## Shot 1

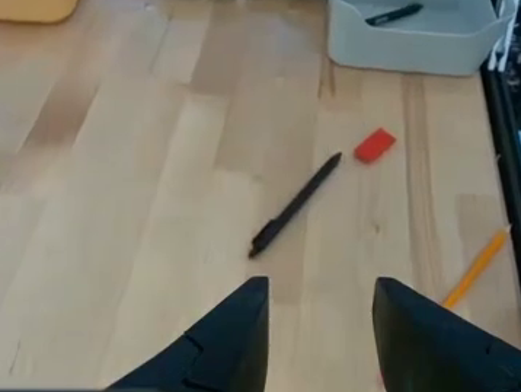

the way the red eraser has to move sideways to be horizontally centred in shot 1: left.
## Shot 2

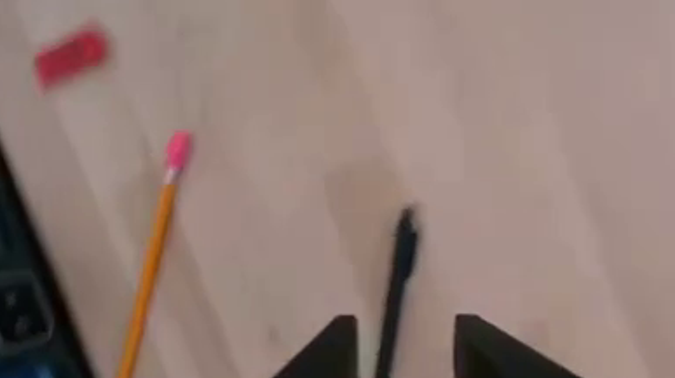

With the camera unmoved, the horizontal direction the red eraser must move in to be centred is right.
